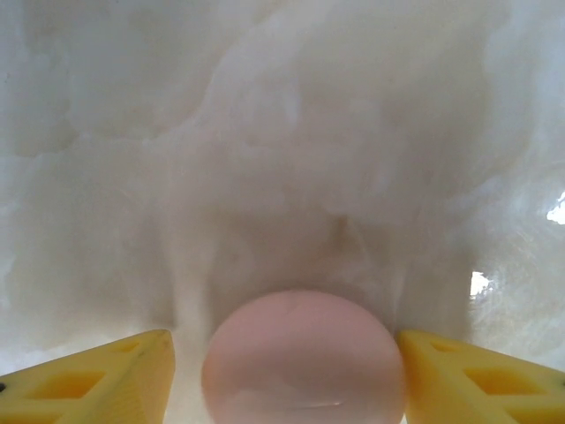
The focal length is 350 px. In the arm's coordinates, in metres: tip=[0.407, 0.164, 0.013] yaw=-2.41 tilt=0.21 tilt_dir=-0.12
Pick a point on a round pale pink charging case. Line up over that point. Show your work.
Round pale pink charging case: at (297, 357)
Spot straight below the gripper: (285, 346)
Error right in the picture ≈ 0.005 m
Error up in the picture ≈ 0.009 m, after correcting for the viewing angle (in raw pixels, the point is below the landing spot)
Picture right, in the arm's axes = (cos(yaw), sin(yaw)) = (cos(-2.41), sin(-2.41)) = (-0.744, -0.668)
Picture up, in the arm's axes = (-sin(yaw), cos(yaw)) = (0.668, -0.744)
Move = error right × picture right + error up × picture up = 0.005 × (-0.744, -0.668) + 0.009 × (0.668, -0.744) = (0.002, -0.010) m
Goal = tip + move = (0.407, 0.164) + (0.002, -0.010) = (0.409, 0.154) m
Length of the move = √(0.002² + (-0.010)²) = 0.010 m
Lined up already (within 0.02 m)? 0.010 < 0.02, so yes
